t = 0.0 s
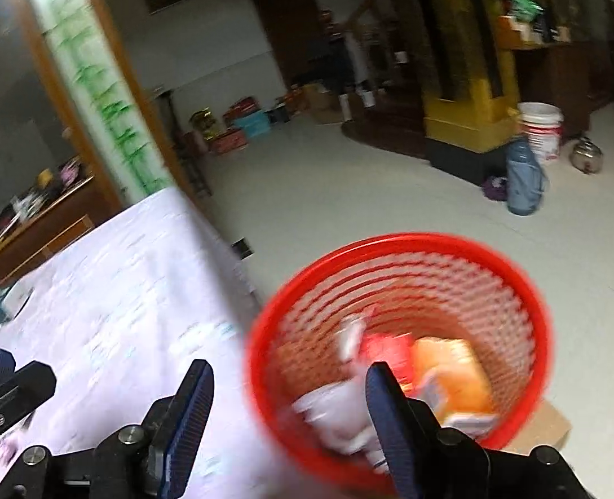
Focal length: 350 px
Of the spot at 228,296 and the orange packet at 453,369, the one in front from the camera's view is the orange packet at 453,369.
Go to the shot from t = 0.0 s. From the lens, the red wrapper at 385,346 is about 0.3 metres away.
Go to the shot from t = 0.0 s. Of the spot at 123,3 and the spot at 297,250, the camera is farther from the spot at 123,3.
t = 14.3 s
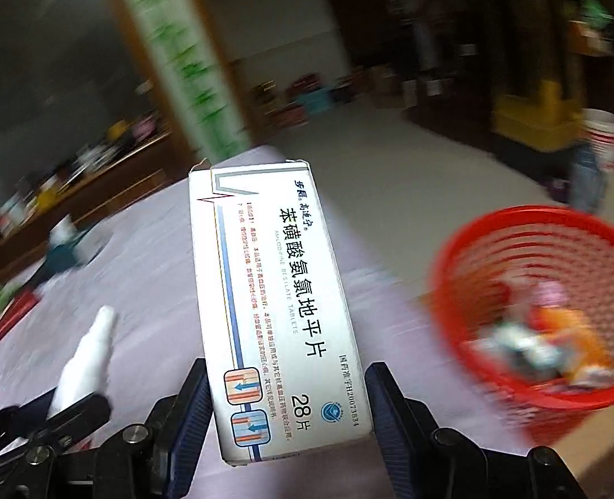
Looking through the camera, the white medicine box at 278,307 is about 0.1 metres away.
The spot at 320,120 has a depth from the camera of 3.8 metres.
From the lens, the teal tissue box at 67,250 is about 0.6 metres away.
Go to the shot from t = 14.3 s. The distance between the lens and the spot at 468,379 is 0.2 metres.
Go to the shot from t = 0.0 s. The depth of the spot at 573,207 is 1.4 metres.
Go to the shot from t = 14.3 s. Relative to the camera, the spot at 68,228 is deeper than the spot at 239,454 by 0.5 metres.
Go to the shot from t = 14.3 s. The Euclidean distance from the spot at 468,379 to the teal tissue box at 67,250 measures 0.7 metres.
